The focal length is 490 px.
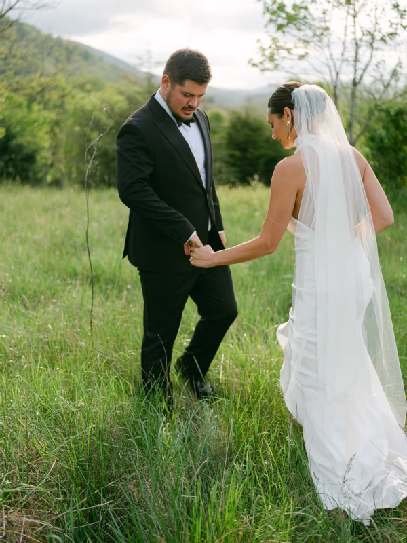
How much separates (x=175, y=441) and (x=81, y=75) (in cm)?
3727

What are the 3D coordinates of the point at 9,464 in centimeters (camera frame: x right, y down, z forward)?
(-98, 98, 246)

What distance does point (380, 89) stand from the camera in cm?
924

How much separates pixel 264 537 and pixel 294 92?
221 centimetres

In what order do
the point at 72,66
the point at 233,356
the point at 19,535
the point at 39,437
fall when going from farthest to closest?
the point at 72,66 → the point at 233,356 → the point at 39,437 → the point at 19,535

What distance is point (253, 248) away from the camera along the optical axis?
2930 millimetres

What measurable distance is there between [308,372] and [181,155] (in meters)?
1.65

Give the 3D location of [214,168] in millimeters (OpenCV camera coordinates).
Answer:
(748, -6872, 32438)

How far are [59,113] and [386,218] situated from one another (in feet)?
102

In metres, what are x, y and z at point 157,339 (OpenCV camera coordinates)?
(-0.33, 0.49, 3.50)

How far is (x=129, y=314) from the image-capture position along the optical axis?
4.65 metres

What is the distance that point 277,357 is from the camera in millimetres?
3932

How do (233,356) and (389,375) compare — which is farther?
(233,356)

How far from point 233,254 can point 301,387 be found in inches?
35.5

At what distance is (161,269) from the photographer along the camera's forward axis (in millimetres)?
3428

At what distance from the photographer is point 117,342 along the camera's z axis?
4.12 metres

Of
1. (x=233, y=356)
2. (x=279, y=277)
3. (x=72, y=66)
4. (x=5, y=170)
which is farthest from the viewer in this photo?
(x=72, y=66)

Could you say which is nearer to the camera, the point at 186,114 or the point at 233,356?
the point at 186,114

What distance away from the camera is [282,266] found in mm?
6434

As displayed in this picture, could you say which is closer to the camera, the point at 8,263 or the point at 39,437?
the point at 39,437

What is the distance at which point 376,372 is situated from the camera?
9.62 feet

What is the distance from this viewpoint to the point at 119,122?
21.3m

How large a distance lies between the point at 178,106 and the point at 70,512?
2480mm
